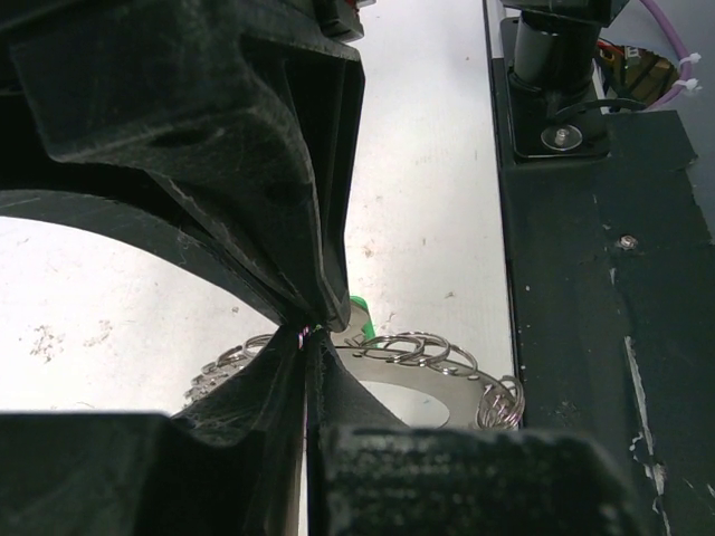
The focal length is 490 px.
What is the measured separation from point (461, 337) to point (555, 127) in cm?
20.3

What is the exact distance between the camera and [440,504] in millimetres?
30

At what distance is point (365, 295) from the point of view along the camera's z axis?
1.150 ft

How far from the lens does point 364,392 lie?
9.0cm

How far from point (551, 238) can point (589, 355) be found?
0.296 ft

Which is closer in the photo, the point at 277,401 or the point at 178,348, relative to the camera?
the point at 277,401

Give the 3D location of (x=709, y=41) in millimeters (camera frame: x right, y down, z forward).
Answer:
(308, -198, 448)

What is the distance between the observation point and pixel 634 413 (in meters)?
0.283

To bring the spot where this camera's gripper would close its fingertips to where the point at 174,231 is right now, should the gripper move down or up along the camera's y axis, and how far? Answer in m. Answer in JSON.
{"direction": "up", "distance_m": 0.026}

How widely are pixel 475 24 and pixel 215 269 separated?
1.664ft

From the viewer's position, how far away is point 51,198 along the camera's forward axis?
0.211ft

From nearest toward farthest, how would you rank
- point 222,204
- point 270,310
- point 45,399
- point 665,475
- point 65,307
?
1. point 222,204
2. point 270,310
3. point 665,475
4. point 45,399
5. point 65,307

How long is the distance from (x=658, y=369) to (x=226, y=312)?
28.3 cm

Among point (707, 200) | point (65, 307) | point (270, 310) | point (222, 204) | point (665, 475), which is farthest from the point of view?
point (65, 307)

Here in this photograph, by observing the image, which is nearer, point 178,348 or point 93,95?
point 93,95

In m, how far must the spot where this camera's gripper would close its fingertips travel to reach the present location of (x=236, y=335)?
0.211

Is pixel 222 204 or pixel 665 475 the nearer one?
pixel 222 204

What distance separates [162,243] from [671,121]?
43.7 cm

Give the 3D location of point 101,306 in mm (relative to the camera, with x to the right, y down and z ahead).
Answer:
(-209, 31, 376)

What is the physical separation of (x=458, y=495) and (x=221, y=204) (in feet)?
0.211

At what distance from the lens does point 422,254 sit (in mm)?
365

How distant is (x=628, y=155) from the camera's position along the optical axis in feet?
1.272

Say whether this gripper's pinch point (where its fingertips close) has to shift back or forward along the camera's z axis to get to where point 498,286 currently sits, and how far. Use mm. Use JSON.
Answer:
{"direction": "forward", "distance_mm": 194}

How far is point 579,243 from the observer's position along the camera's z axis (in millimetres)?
350

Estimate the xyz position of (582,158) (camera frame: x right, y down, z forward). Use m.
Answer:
(0.174, -0.085, 0.390)

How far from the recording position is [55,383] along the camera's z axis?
0.341m

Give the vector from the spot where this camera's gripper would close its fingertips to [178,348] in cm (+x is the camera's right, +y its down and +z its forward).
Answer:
(-11.5, 4.1, 19.6)
